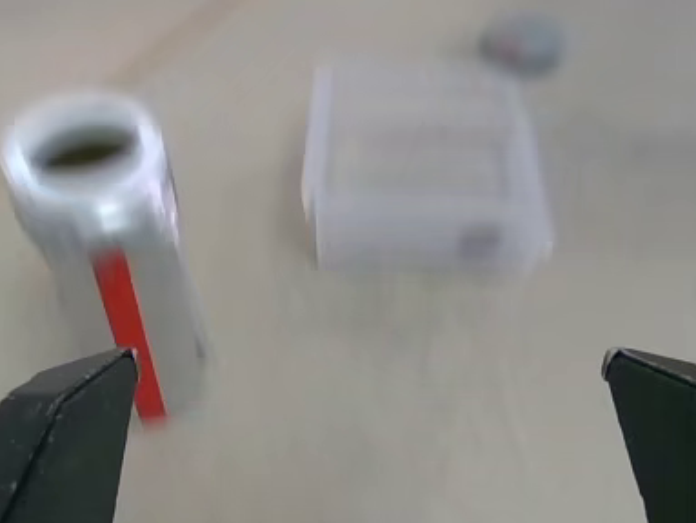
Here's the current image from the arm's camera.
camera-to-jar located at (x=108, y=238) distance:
7.6 inches
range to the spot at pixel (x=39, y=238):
7.6 inches
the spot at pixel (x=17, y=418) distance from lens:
2.7 inches
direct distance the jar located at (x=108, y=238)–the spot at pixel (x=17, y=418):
5.0 inches
